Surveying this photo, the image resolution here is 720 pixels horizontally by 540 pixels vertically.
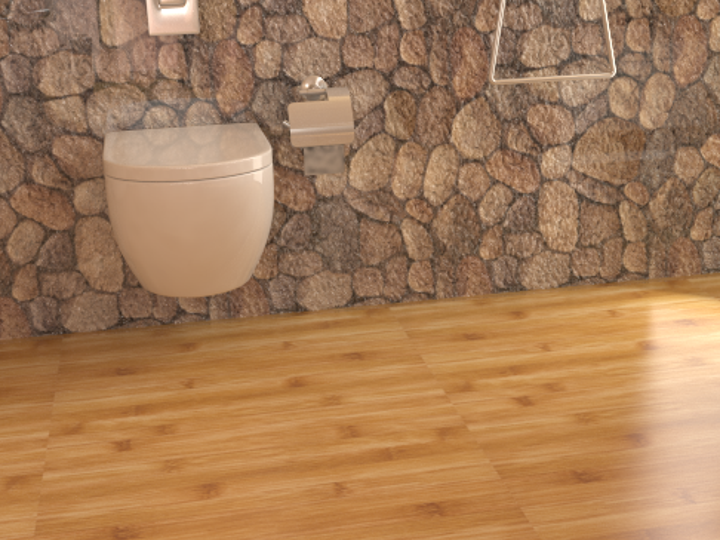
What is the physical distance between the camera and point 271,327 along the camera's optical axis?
334 centimetres

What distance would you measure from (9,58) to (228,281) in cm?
75

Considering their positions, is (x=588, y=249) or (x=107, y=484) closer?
(x=107, y=484)

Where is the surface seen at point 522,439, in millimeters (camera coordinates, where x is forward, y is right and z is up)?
(2576, 320, -334)

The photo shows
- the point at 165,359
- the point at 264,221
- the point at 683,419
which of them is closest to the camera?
the point at 683,419

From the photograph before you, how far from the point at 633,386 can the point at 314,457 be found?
2.44 ft

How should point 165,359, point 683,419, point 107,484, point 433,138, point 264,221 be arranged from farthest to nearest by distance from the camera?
point 433,138, point 165,359, point 264,221, point 683,419, point 107,484

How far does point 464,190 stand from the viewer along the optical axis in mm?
3403

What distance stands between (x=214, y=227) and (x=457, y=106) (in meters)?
0.82

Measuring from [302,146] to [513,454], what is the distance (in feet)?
3.30

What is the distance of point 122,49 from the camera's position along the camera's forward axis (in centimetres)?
317

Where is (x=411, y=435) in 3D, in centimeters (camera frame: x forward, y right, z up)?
(263, 10, -33)

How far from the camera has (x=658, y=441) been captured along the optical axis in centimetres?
254

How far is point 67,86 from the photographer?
3.17 metres

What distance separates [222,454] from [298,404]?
29 centimetres

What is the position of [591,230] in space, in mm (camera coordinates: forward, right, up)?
(3493, 621, 105)

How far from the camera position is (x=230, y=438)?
265cm

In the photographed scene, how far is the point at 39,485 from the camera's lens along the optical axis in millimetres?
2481

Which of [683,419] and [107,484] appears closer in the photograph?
[107,484]

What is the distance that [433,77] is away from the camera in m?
3.31

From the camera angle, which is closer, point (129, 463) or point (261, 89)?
point (129, 463)

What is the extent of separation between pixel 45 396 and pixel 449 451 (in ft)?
3.14

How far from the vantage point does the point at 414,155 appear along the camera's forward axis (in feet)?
11.0
